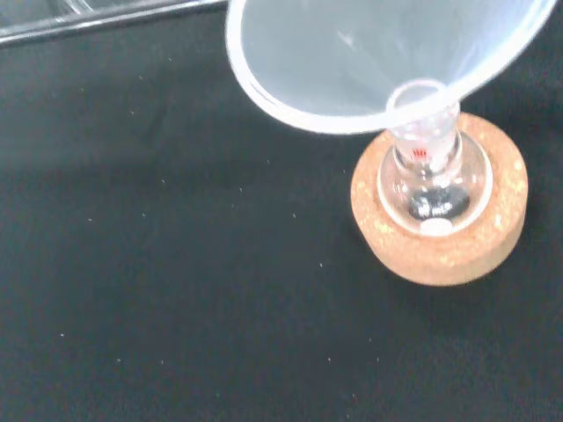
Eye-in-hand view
The estimated depth of point 306,301 from the camera is 0.277 m.
The estimated depth of point 247,130 from the camera is 0.333 m.
The estimated depth of the flask near 433,186 from the camera is 0.227 m.
The estimated depth of point 522,168 from the camera is 0.234 m.
The estimated depth of point 522,365 from the camera is 0.232 m.
The estimated depth of point 370,320 from the camera is 0.262 m.
The camera's distance to point 543,216 comes out to 0.253 m.
The distance of the flask near 433,186 from point 370,320 is about 0.075 m.
